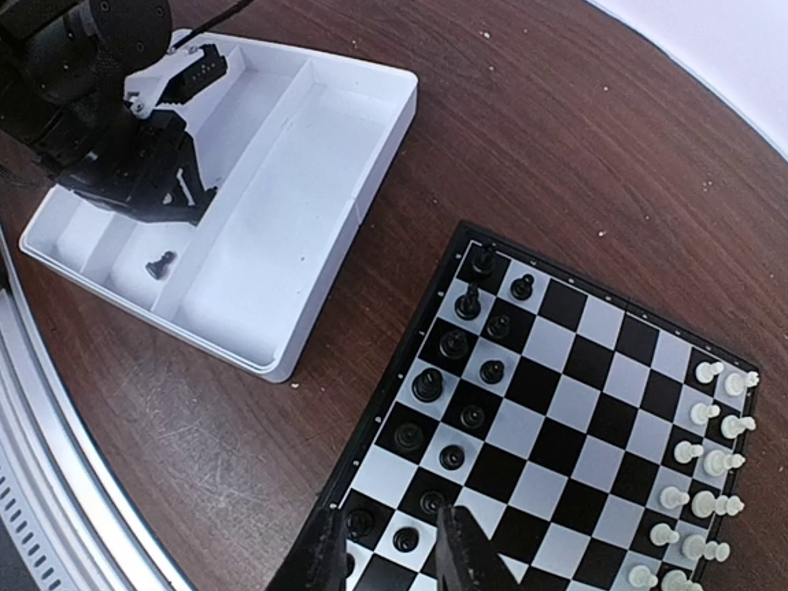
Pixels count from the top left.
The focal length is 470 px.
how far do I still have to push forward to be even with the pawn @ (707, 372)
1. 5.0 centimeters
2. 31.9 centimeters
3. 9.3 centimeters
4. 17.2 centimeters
4
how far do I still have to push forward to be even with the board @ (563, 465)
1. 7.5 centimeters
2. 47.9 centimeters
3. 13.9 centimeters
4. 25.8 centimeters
3
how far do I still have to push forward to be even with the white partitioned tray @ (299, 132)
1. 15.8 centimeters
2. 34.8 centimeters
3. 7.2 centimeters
2
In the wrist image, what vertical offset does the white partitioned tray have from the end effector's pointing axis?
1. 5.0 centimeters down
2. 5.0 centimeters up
2
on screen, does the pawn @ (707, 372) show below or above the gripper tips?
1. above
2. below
1
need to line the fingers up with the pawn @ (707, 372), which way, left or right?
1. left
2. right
2
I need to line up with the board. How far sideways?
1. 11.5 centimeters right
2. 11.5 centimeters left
1
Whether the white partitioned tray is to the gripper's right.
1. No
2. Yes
1
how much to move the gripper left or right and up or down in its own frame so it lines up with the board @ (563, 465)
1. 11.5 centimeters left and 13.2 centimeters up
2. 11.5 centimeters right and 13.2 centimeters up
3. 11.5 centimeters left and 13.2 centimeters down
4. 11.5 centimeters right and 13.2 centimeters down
4
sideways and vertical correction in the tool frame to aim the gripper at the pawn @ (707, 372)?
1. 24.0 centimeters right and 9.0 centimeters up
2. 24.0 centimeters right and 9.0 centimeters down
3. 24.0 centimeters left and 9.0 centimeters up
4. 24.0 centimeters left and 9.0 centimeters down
2
